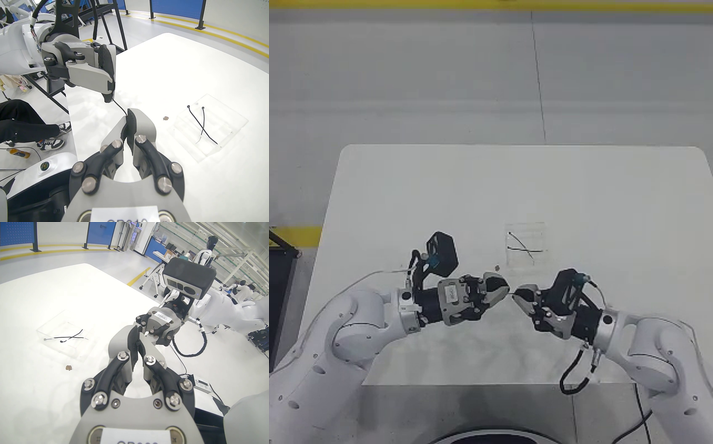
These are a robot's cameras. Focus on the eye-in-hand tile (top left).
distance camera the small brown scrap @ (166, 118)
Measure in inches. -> 10.1 in
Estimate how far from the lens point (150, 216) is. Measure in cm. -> 4.8 cm
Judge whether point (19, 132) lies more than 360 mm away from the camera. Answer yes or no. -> yes
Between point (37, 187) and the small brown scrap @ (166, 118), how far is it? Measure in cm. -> 70.7 cm
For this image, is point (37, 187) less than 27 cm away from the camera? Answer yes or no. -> no
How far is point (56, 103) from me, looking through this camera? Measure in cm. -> 78.0 cm
